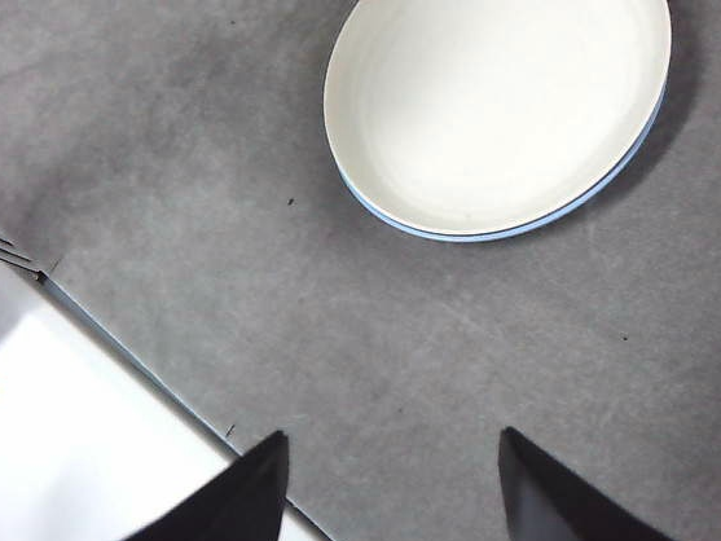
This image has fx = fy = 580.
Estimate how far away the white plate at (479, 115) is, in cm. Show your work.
True size ≈ 19.4 cm
Edge pixels: (325, 119), (651, 119)
Apparent size = 651 - 325 = 326 px
Depth = focal length * true size / apparent size = 580 * 19.4 / 326 = 34.5 cm
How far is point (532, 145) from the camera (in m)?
0.344
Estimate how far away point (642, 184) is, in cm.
32.2
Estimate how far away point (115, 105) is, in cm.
49.6
